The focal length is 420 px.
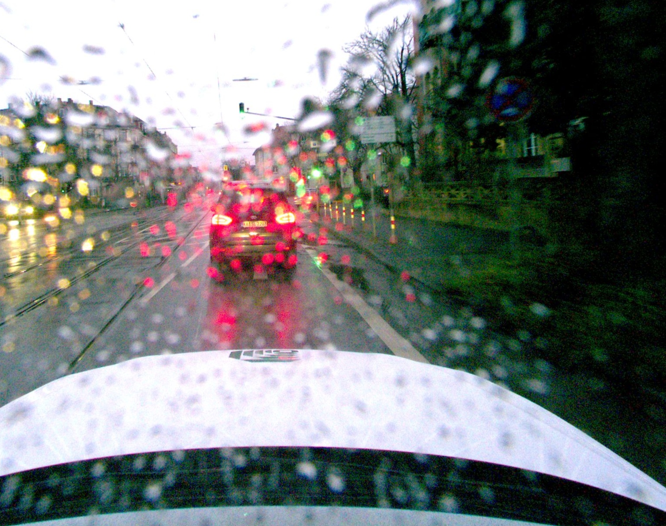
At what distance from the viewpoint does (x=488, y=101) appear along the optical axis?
5869 mm

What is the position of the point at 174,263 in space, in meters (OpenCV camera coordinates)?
(-3.33, 0.05, 8.61)

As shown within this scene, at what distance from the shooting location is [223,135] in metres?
34.3

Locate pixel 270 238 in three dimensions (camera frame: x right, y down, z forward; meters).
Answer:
(-1.21, -0.46, 8.05)

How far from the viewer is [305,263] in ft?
28.3

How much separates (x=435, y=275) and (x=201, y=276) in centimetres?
414

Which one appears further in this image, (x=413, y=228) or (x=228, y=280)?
(x=413, y=228)

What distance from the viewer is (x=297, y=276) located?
780cm

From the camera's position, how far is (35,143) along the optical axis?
3852 cm

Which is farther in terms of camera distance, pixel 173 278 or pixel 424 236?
pixel 424 236

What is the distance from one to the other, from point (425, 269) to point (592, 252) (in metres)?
3.23

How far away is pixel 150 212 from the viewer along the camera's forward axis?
33.4 meters

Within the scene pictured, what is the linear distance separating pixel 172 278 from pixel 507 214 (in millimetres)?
9046

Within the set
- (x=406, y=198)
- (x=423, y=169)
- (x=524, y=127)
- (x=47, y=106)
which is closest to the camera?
(x=524, y=127)

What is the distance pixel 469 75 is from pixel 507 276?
4.90 metres

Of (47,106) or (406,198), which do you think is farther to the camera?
(47,106)

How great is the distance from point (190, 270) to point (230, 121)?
29.2 meters

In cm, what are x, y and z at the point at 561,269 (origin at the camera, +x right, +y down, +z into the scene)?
(252, 2, 541)

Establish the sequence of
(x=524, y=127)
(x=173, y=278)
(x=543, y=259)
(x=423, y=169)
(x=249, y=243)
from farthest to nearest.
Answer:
(x=423, y=169), (x=524, y=127), (x=249, y=243), (x=173, y=278), (x=543, y=259)

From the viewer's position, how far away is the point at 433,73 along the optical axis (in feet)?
19.3

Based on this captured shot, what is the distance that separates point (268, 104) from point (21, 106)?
3205 centimetres

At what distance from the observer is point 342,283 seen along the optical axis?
7.13 metres

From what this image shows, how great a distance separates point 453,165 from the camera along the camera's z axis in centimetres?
2205
